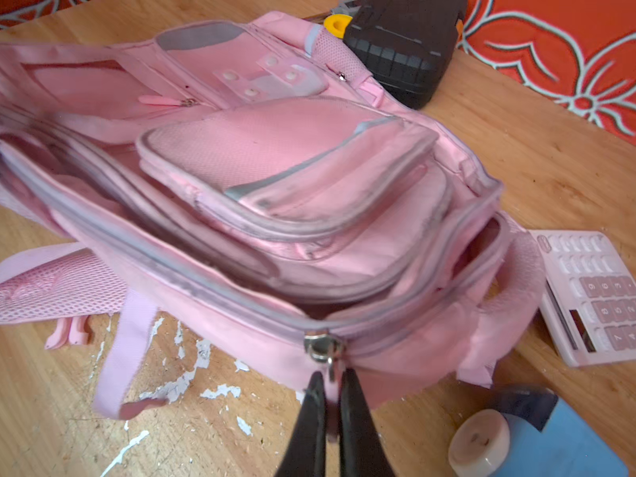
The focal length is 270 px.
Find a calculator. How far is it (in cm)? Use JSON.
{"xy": [605, 297], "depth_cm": 25.8}
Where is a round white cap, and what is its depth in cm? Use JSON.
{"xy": [479, 444], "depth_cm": 17.7}
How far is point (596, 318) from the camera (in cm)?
24.4
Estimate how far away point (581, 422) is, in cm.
17.4
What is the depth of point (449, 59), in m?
0.356
